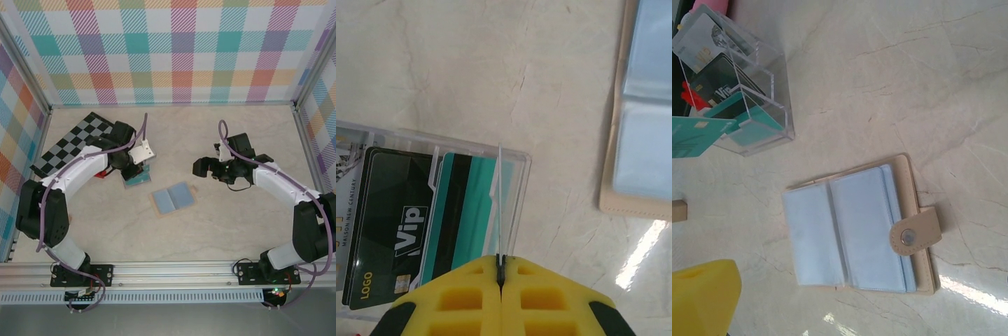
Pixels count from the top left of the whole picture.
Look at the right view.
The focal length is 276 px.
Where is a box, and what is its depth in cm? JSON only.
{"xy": [742, 98], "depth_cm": 26.2}
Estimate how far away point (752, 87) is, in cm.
26.2
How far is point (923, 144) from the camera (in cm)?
19.8
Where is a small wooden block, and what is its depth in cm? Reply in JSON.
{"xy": [674, 210], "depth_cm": 46.5}
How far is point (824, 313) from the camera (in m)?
0.273
